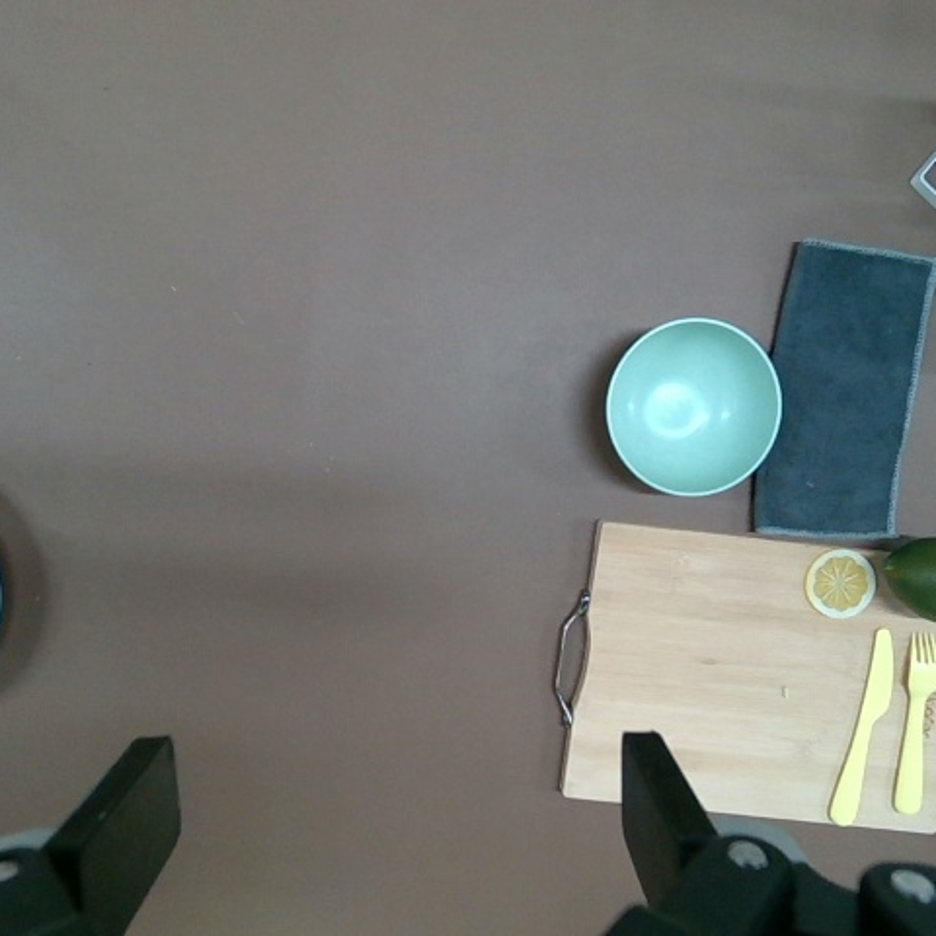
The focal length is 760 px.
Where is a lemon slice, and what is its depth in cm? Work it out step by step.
Position in the image: (839, 576)
Edges: (806, 583), (874, 583)
Apparent size = 874 − 806 = 68 px
Physical size ≈ 5.7 cm
Depth = focal length × physical size ÷ apparent size = 760 × 5.7 ÷ 68 = 63.7 cm
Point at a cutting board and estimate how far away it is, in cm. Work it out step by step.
Position in the image: (712, 654)
Edges: (756, 816), (784, 541)
Apparent size = √((784 − 756)² + (816 − 541)²) = 276 px
Physical size ≈ 23.7 cm
Depth = focal length × physical size ÷ apparent size = 760 × 23.7 ÷ 276 = 65.3 cm
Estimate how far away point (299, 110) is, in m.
0.583
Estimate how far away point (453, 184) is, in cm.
59.1
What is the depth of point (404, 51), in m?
0.581
